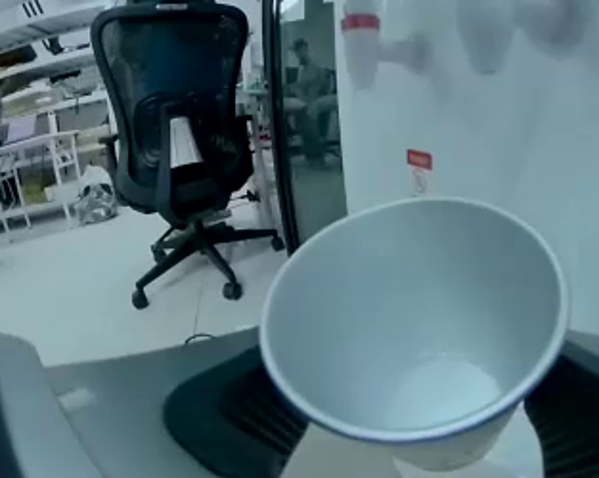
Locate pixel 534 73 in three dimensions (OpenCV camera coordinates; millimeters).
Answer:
(88, -66, 75)

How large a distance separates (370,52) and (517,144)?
102mm

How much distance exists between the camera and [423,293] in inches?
3.60

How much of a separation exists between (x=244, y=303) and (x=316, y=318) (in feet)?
3.320

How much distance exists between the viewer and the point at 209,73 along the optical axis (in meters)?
0.945

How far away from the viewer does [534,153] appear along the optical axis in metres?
0.090

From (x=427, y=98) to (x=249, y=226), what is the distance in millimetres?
1446

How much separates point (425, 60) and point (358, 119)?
0.087 meters

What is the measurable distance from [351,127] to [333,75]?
1.914 ft

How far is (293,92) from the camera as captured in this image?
78.4cm

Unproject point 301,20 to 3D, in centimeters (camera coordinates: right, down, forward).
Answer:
(-4.1, -58.5, 68.6)

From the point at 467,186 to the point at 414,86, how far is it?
0.249ft

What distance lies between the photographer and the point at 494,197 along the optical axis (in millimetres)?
121

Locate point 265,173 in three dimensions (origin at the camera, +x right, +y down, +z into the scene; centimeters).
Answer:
(-16.8, -30.1, 139.8)

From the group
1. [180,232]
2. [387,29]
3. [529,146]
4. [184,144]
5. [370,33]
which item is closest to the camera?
[529,146]

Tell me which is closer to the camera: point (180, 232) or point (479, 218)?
point (479, 218)

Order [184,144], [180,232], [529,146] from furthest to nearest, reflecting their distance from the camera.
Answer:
[180,232] → [184,144] → [529,146]

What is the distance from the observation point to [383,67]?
0.178 metres

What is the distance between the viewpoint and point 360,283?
0.311ft

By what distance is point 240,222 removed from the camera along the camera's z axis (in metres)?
1.627

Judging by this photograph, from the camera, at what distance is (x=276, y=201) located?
1.464 meters

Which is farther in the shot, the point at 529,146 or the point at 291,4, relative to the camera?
the point at 291,4

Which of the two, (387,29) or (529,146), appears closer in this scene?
(529,146)
